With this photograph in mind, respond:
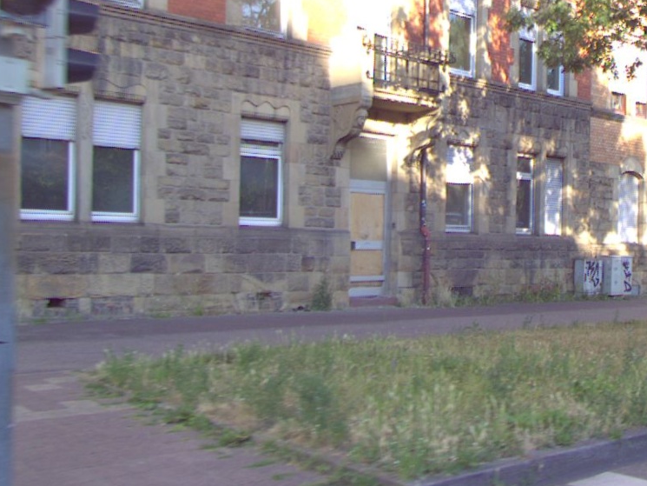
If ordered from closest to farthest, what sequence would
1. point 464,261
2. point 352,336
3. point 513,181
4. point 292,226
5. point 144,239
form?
point 352,336
point 144,239
point 292,226
point 464,261
point 513,181

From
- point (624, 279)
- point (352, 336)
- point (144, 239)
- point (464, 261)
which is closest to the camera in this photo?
point (352, 336)

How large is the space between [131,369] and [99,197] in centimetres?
913

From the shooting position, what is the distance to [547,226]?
21.6m

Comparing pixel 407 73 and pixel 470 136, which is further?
pixel 470 136

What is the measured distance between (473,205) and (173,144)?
7701 mm

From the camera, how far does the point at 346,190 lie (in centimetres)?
1759

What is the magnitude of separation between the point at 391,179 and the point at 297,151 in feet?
8.41

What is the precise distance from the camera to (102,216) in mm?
14929

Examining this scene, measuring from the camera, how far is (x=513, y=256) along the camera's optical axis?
2047 cm

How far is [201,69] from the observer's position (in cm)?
1561

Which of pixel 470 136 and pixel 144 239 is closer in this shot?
pixel 144 239

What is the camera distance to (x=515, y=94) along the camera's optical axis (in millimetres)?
20510

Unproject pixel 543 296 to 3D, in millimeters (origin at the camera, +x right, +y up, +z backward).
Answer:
(5379, -1235, -20592)

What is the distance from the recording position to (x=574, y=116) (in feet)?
71.8

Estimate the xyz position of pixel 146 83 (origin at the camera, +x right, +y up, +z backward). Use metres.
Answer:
(-2.95, 2.59, -15.06)

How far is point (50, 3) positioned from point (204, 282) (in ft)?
36.5

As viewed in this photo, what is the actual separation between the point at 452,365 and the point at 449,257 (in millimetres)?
10497

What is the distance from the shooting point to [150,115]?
15.1 metres

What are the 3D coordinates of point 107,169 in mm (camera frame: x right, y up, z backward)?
(-4037, 1346, -17000)

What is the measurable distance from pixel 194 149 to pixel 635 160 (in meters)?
13.7

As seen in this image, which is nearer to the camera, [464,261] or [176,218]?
[176,218]

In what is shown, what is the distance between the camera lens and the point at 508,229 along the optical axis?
20.4 m
